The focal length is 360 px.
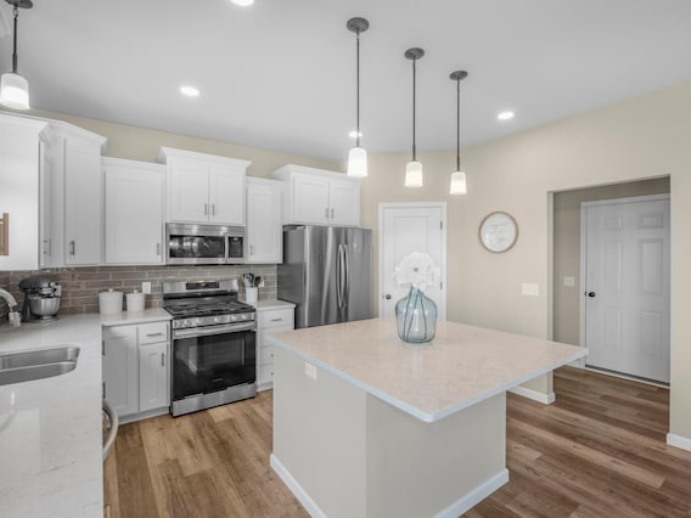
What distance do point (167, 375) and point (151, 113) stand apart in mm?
2297

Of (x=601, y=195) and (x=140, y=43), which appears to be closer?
(x=140, y=43)

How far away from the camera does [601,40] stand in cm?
210

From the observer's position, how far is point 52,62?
2375 millimetres

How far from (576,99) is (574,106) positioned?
16 centimetres

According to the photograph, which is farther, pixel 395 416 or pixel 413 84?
pixel 413 84

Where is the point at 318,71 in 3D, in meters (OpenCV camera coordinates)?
(-0.19, -1.30, 2.49)

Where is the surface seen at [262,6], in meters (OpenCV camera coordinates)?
(-0.43, -1.30, 1.86)

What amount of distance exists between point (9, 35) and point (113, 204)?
138 cm

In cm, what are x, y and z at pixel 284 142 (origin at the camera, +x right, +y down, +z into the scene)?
(-68, -129, 401)

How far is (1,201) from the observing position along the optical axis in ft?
7.63

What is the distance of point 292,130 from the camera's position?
11.9 feet

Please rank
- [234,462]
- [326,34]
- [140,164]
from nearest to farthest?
1. [326,34]
2. [234,462]
3. [140,164]

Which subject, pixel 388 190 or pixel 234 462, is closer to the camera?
pixel 234 462

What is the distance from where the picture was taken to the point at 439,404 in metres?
1.30

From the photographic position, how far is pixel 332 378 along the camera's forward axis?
6.20ft

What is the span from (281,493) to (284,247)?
2512 mm

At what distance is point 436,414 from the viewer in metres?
1.23

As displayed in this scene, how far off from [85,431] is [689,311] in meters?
3.69

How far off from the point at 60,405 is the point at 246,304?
2.43 meters

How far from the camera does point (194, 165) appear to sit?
11.5 feet

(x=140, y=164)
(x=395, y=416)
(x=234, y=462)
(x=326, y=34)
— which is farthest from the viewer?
(x=140, y=164)

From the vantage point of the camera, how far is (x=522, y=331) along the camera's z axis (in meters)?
3.69
